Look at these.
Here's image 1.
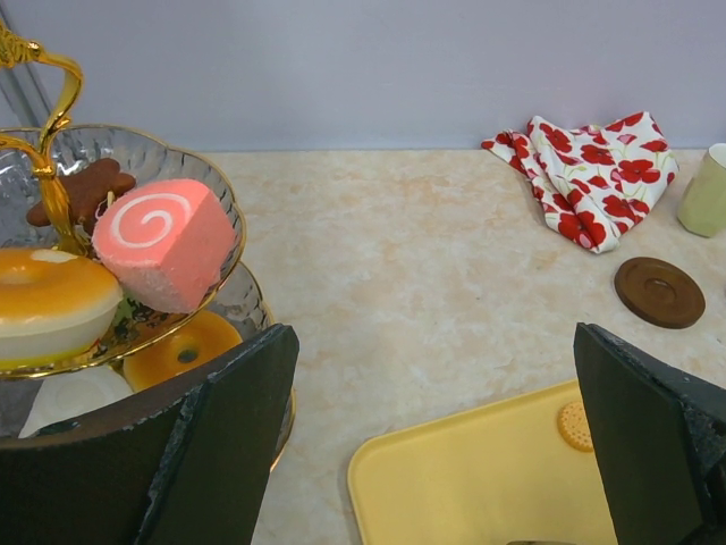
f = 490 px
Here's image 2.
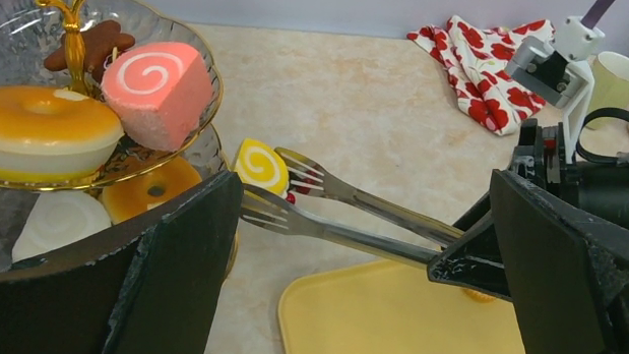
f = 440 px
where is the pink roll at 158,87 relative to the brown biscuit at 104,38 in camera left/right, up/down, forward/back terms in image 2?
right: 1.9 inches / down: 1.3 inches / back: 1.3 inches
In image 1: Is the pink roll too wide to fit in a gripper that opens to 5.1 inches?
no
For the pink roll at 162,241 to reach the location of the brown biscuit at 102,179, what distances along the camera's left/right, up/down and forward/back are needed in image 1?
left: 2.1 inches / up: 1.4 inches / forward: 1.5 inches
